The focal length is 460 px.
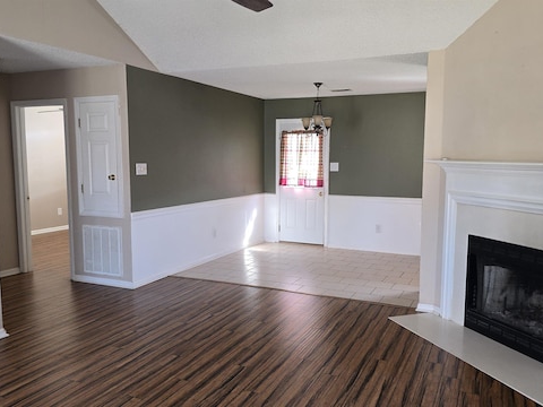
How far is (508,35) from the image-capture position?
11.1 ft

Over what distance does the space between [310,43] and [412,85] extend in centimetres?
223

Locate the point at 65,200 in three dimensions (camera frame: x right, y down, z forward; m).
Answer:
(-3.82, -0.05, 8.49)

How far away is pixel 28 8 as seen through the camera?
12.1 feet

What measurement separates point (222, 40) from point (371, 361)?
318cm

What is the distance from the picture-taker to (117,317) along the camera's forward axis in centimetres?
408

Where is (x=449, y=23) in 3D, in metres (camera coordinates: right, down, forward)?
(1.42, -1.44, 3.68)

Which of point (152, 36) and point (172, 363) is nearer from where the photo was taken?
point (172, 363)

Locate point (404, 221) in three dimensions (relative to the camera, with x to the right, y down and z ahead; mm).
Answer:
(1935, 255, 6730)

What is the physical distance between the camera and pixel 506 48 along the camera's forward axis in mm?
3398

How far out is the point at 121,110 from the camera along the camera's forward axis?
4735 millimetres

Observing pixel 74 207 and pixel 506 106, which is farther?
pixel 74 207

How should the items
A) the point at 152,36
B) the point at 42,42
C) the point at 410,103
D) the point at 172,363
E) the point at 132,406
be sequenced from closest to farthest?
the point at 132,406
the point at 172,363
the point at 42,42
the point at 152,36
the point at 410,103

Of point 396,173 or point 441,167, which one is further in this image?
point 396,173

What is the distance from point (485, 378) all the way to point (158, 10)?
3.90 m

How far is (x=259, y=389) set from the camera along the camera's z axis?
2.82 m

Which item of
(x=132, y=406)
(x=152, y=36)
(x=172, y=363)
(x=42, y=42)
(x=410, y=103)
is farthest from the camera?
(x=410, y=103)

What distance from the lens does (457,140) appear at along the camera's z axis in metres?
3.86

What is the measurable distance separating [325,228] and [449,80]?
3762 millimetres

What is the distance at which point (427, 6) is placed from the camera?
359cm

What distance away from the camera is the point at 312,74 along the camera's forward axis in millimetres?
5114

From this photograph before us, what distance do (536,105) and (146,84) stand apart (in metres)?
3.68

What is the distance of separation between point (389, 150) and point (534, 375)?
166 inches
